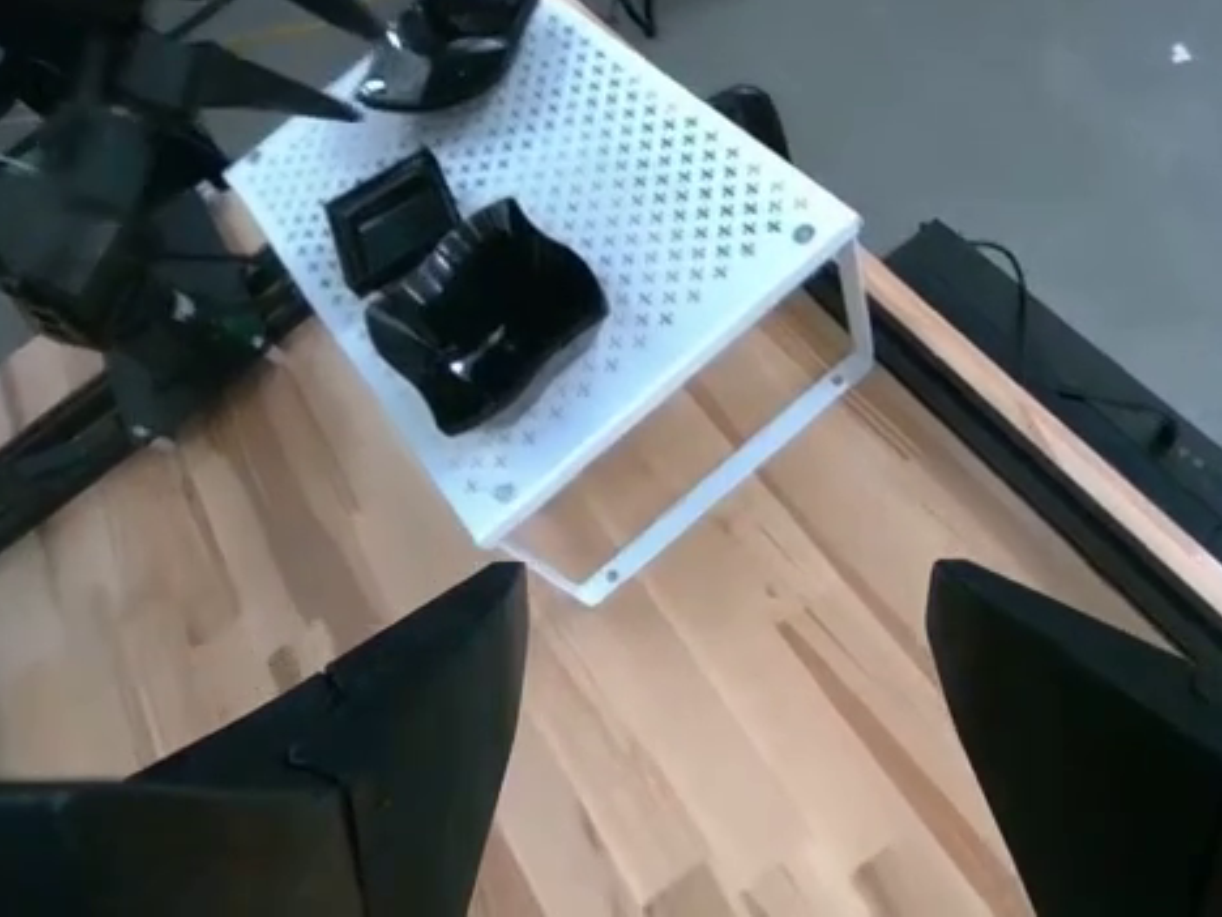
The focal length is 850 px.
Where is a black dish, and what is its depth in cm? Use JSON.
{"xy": [497, 306], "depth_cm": 39.1}
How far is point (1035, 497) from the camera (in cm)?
42.5
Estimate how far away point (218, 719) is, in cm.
52.0
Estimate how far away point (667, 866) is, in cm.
41.2
